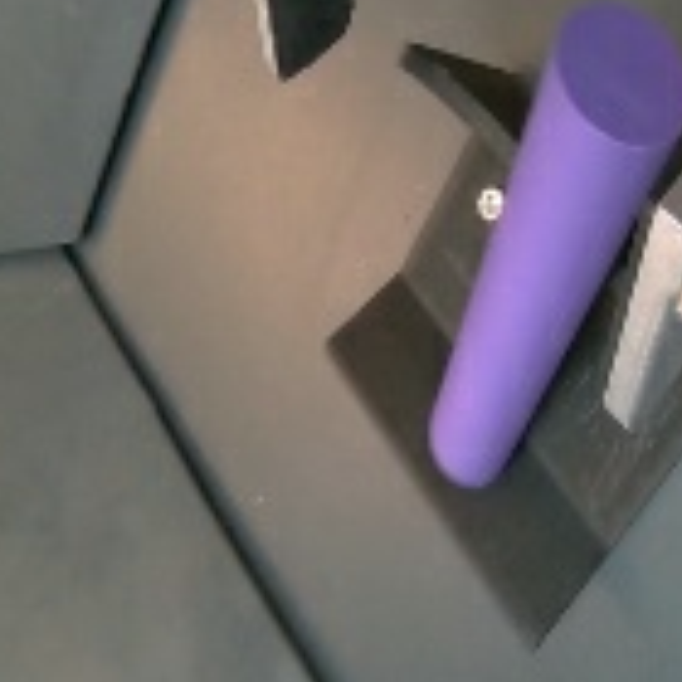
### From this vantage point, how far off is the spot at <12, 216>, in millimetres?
446 mm

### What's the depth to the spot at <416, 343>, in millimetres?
307 mm

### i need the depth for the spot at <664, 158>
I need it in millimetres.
161 mm

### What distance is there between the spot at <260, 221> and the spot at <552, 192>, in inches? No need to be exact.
9 in

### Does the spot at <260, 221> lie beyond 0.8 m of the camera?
No

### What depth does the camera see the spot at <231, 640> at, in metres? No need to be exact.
0.38 m

